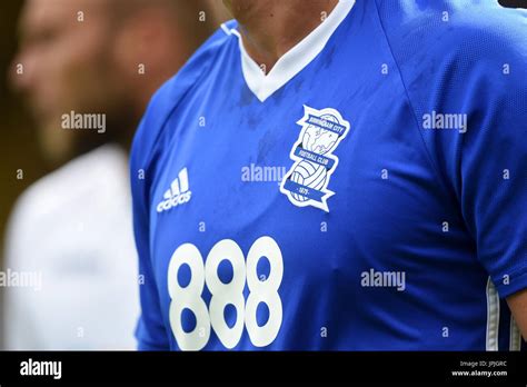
the white printed number camera distance (metres)	1.49
the spot at pixel (216, 236) camera distance (metres)	1.50
the adidas logo at (177, 192) camera distance (metres)	1.57
the birmingham city badge camera distance (metres)	1.44
the spot at pixel (453, 285) camera distance (metres)	1.37
the spot at pixel (385, 242) camera distance (metres)	1.38
